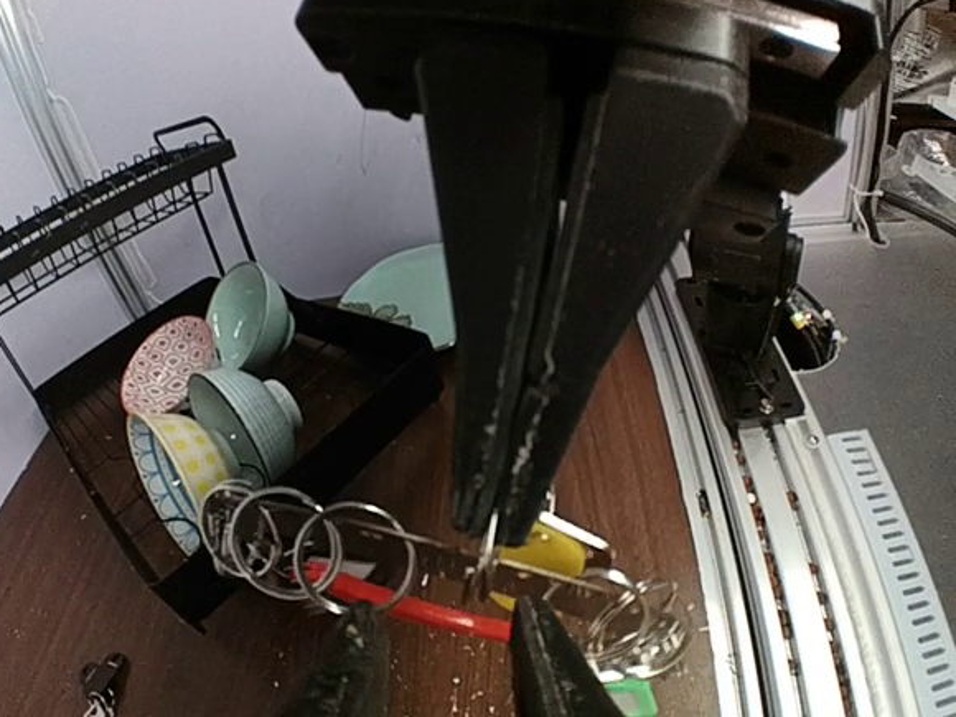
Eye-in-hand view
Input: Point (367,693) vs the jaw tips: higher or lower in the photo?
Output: In the photo, point (367,693) appears lower than the jaw tips.
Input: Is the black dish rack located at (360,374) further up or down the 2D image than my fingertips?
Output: The black dish rack located at (360,374) is further up in the 2D image.
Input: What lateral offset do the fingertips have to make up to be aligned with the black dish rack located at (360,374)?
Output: The lateral move that lines the hand up with the black dish rack is 8.9 cm left.
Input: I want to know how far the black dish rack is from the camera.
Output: The range from the camera to the black dish rack is 53.1 cm.
